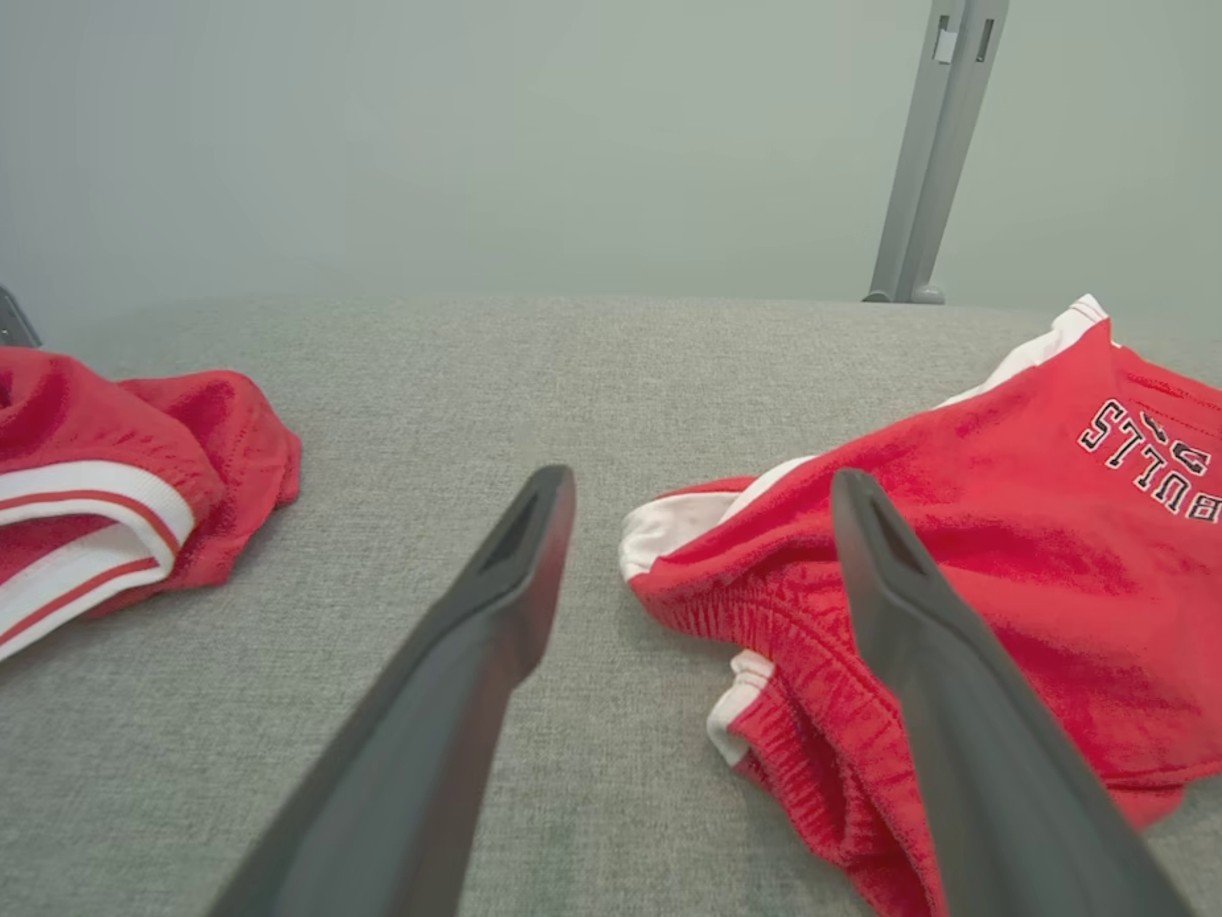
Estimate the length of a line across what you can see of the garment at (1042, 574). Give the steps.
True span ≈ 13.0 cm
Endpoints: (942, 405), (1177, 803)
Span in the image = √((1177 − 942)² + (803 − 405)²) = 462 px
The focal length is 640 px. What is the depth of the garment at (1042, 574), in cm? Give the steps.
Depth = focal length × true span ÷ span in the image = 640 × 13.0 ÷ 462 = 18.0 cm
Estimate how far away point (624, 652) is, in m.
0.192
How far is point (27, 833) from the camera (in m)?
0.150
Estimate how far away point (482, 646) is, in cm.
7.4
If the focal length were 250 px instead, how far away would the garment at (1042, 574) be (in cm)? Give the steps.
Depth = focal length × true span ÷ span in the image = 250 × 13.0 ÷ 462 = 7.0 cm
